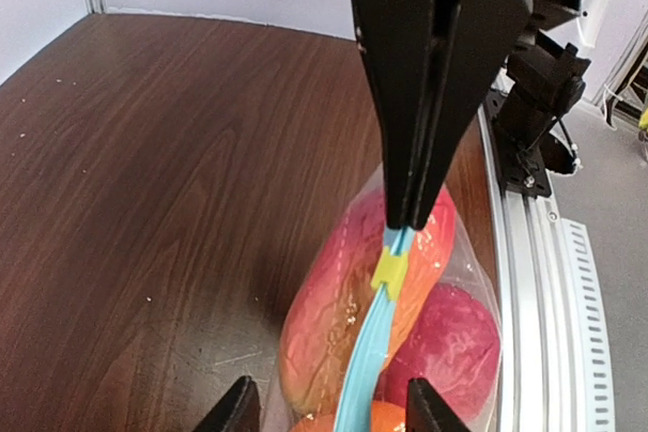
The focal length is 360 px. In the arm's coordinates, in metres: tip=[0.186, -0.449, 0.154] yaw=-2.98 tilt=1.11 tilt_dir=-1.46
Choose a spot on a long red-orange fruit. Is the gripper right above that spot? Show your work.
Long red-orange fruit: at (327, 310)
Where the gripper would land: (329, 399)
Error right in the image ≈ -0.001 m
Error up in the image ≈ 0.031 m
Image right, in the arm's axes = (cos(yaw), sin(yaw)) = (cos(-2.98), sin(-2.98)) = (-0.987, -0.161)
Image up, in the arm's axes = (-sin(yaw), cos(yaw)) = (0.161, -0.987)
Move = error right × image right + error up × image up = -0.001 × (-0.987, -0.161) + 0.031 × (0.161, -0.987) = (0.006, -0.030) m
Target = tip + move = (0.186, -0.449) + (0.006, -0.030) = (0.192, -0.479) m
Distance to move = √(0.006² + (-0.030)²) = 0.031 m
Lined up (within 0.02 m)? 0.031 ≥ 0.02, so no
